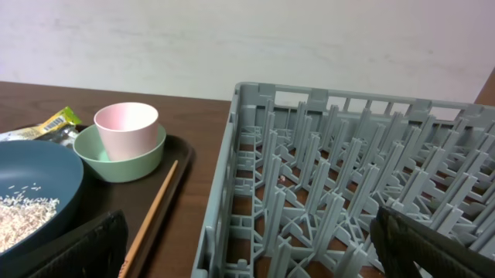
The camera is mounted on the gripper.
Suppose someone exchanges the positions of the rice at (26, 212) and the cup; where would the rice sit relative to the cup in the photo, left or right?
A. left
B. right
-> B
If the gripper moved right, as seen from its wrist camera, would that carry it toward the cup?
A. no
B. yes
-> A
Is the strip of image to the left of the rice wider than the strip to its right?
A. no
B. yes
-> A
